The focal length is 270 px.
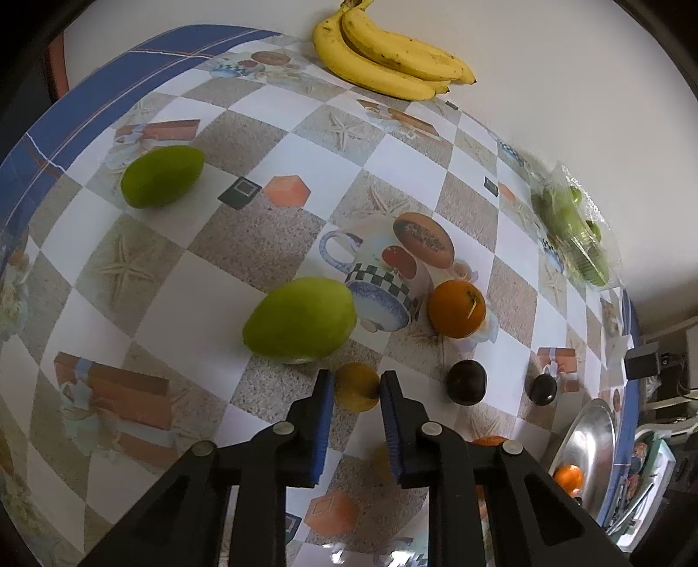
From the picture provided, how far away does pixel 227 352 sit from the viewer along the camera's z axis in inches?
5.06

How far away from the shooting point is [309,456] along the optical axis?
0.233 ft

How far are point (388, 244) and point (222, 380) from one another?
0.437 ft

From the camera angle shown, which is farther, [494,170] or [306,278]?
[494,170]

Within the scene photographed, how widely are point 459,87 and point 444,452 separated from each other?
436mm

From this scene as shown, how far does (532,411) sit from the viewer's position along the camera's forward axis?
0.608 feet

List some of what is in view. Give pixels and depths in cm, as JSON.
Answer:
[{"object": "green mango", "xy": [301, 326], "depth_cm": 11.1}, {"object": "small yellow fruit", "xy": [356, 387], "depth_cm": 12.9}]

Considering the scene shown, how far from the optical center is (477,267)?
0.20m

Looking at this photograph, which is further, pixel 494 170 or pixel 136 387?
pixel 494 170

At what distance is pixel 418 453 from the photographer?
2.81 inches

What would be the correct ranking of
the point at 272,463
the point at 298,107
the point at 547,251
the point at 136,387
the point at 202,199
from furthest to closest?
the point at 547,251 → the point at 298,107 → the point at 202,199 → the point at 136,387 → the point at 272,463

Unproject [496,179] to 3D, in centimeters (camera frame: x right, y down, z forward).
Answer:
(16.6, -14.9, 25.6)

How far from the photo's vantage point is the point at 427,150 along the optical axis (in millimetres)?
224

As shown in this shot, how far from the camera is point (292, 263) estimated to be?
153 millimetres

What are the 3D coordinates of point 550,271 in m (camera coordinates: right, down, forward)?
(0.224, -0.041, 0.244)

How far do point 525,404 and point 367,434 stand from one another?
0.15m

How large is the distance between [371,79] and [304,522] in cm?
39.5

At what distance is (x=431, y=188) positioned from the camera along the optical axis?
20.8 centimetres
